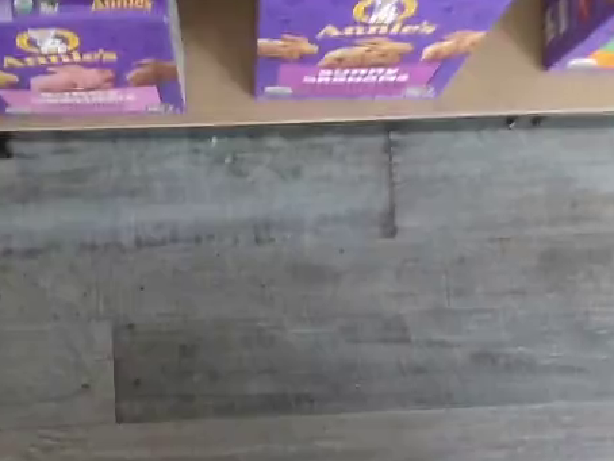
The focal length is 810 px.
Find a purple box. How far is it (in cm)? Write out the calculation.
Position in the image: (353, 27)
Endpoints: (258, 27), (490, 27)
Size in pixels = 490 − 258 = 232 px
Actual size ≈ 13.5 cm
Distance = focal length × actual size / size in pixels = 810 × 13.5 / 232 = 47.1 cm
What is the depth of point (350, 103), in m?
0.610
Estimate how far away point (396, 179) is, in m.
0.683
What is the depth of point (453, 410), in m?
0.666
